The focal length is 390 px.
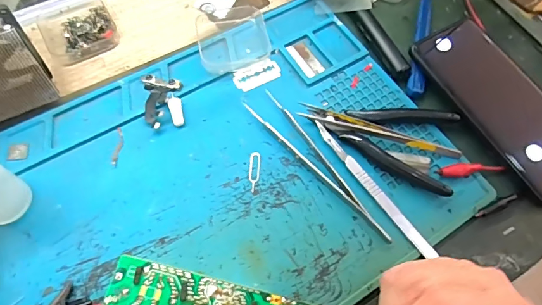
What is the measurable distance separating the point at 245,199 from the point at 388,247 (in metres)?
0.11

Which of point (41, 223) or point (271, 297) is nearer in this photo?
point (271, 297)

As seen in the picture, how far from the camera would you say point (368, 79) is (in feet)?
1.16

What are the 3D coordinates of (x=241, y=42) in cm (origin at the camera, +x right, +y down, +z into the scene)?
(-2.7, -10.2, 35.8)

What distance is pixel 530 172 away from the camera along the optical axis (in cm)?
31.0

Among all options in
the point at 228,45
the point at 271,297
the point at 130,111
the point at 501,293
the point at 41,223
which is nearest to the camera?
the point at 501,293

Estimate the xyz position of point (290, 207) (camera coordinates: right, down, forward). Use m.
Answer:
(0.015, 0.041, 0.302)

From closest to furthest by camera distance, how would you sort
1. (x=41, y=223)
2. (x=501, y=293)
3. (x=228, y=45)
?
(x=501, y=293) < (x=41, y=223) < (x=228, y=45)

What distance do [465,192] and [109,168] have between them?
276mm

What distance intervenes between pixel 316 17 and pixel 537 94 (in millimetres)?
201

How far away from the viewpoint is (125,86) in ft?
1.09

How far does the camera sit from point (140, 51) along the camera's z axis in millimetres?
358

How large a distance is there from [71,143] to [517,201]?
35.2 cm

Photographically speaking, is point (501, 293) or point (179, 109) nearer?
point (501, 293)

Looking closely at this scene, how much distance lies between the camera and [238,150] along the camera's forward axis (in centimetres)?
31.8

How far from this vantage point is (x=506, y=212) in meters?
0.31

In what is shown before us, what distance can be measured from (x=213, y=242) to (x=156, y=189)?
0.06 meters

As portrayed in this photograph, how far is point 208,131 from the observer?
323 millimetres

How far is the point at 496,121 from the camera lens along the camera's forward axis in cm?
32.6

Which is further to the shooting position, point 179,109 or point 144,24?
point 144,24

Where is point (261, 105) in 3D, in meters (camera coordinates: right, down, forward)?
(-0.008, -0.040, 0.333)

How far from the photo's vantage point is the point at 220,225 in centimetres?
29.3

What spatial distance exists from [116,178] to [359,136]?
0.20 meters
